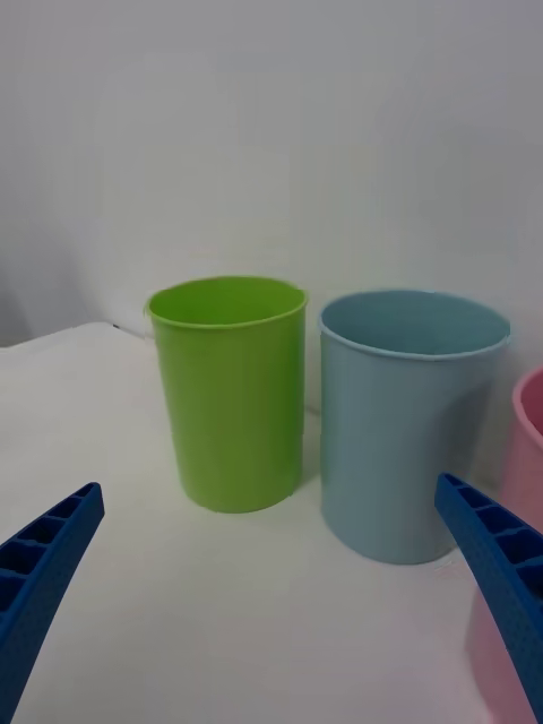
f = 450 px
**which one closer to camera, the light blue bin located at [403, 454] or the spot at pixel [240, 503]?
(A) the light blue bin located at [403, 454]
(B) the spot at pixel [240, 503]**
A

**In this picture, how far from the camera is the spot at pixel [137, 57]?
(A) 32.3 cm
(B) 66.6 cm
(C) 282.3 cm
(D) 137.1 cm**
B

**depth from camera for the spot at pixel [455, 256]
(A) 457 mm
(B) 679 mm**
A

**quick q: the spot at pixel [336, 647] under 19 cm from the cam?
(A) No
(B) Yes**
A

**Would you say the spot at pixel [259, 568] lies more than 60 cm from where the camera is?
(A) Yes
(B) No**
B

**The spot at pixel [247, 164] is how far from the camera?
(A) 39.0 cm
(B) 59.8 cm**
B

